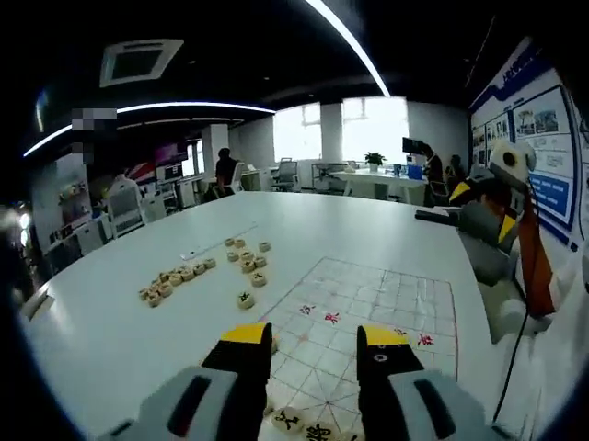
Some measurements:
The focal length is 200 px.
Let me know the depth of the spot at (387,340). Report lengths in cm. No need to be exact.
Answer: Around 8 cm.
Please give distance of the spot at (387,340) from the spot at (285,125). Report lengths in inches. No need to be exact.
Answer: Around 241 in.
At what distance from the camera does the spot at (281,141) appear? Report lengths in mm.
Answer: Around 5345 mm.
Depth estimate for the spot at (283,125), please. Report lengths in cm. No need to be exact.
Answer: Around 514 cm.
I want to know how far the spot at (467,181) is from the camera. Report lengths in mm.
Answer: Around 215 mm.
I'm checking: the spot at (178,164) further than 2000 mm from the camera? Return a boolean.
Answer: True
